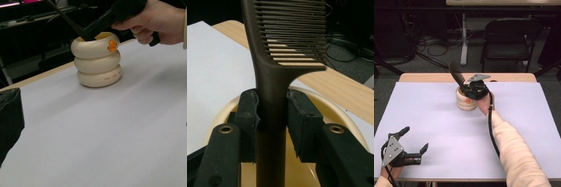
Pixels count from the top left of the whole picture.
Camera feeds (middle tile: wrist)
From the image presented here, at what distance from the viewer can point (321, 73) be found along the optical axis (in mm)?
334

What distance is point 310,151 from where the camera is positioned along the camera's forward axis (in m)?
0.079

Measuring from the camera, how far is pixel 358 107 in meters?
0.286

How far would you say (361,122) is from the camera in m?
0.238

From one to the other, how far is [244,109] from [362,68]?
5.039 ft

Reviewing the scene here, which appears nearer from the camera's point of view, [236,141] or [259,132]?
[236,141]

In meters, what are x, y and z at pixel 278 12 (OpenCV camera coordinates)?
(-0.001, -0.043, 0.091)

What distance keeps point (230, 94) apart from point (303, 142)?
19.3 centimetres

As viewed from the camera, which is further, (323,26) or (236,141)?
(323,26)

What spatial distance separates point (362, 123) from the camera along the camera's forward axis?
23.7cm

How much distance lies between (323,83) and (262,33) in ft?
0.775

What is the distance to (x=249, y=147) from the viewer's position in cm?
7.6

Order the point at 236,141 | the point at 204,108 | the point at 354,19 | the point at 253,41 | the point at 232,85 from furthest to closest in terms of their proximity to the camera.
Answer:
1. the point at 354,19
2. the point at 232,85
3. the point at 204,108
4. the point at 253,41
5. the point at 236,141

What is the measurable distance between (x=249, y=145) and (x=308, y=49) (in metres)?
0.062

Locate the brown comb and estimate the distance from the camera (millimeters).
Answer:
(276, 89), 94 millimeters

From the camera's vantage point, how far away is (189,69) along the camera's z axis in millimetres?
281

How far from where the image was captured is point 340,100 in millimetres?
289

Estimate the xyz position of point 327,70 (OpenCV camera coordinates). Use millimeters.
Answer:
(90, -45, 346)
